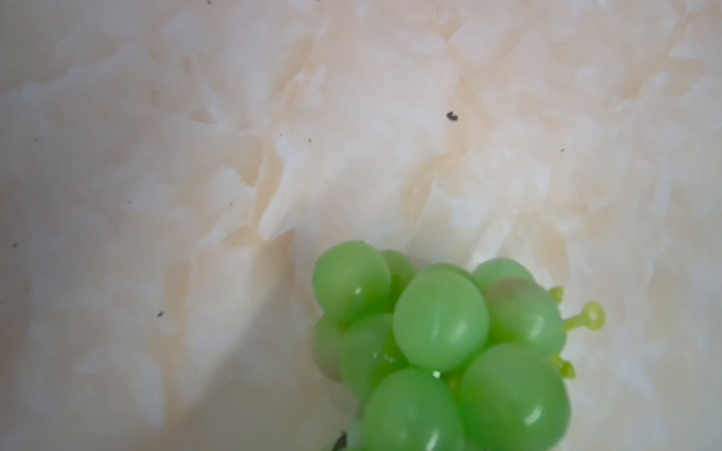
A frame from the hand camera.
The distance of the surface at column 574, row 217 from the surface at column 72, row 62 is about 16.6 centimetres.
Seen from the camera, the surface at column 607, row 56 lies at a depth of 14.5 centimetres.
The surface at column 631, row 13 lies at a distance from the surface at column 257, row 87 of about 15.3 centimetres.
From the viewpoint of this photo, the surface at column 631, row 13 is 14.9 centimetres away.
Seen from the camera, the surface at column 72, row 62 lies at a depth of 11.8 centimetres.
Measured point to point, the surface at column 193, row 272 and the surface at column 607, row 419 are 15.1 centimetres apart.
Seen from the camera, the surface at column 574, row 217 lies at a depth of 13.6 centimetres.
Along the camera's viewing axis, the surface at column 607, row 419 is 12.9 centimetres out.
